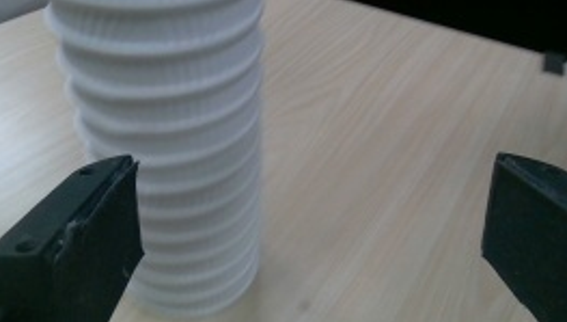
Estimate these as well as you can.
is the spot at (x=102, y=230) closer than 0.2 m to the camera Yes
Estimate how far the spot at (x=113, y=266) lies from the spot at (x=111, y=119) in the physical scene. 0.093 m
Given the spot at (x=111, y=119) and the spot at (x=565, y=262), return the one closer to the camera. The spot at (x=565, y=262)
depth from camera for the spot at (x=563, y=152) 0.373 m
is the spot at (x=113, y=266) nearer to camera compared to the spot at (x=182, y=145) Yes
